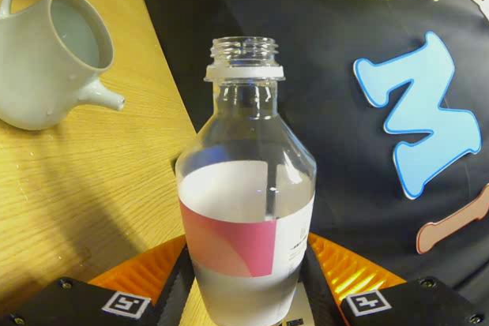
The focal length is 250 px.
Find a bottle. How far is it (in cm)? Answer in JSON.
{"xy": [245, 163], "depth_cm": 8.2}
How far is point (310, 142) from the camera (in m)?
0.477
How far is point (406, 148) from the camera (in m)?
0.472
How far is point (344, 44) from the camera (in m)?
0.454
